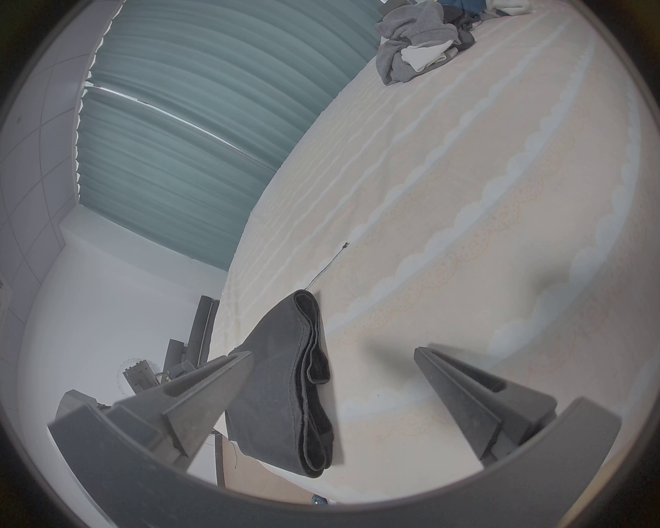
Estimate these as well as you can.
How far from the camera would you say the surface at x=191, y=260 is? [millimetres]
2027 millimetres

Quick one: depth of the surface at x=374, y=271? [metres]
0.152 metres

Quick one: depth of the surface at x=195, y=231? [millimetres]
1792 millimetres

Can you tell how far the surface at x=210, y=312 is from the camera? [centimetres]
193.6 centimetres

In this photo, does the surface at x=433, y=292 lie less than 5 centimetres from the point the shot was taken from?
nope

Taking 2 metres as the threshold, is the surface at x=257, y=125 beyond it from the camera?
nope

